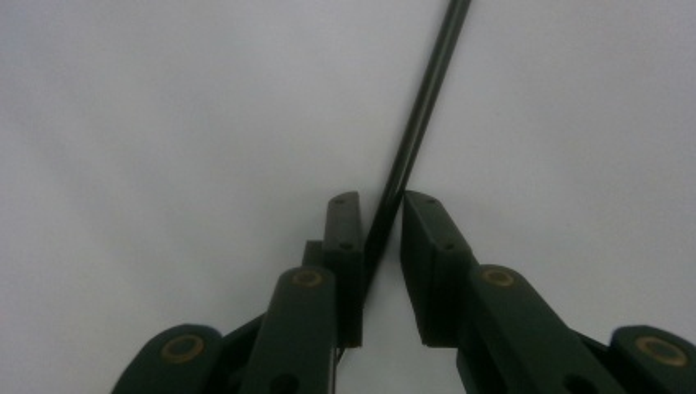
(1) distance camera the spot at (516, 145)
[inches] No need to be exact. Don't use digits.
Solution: Five inches
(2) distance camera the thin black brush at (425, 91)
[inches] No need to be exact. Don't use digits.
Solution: Four inches
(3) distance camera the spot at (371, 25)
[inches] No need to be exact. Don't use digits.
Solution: Four inches
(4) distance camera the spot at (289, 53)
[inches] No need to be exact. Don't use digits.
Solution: Four inches
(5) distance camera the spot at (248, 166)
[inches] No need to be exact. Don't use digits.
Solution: Five inches
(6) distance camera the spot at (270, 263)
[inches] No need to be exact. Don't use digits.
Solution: Five inches
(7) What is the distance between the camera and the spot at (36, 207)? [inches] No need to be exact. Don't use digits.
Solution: Five inches
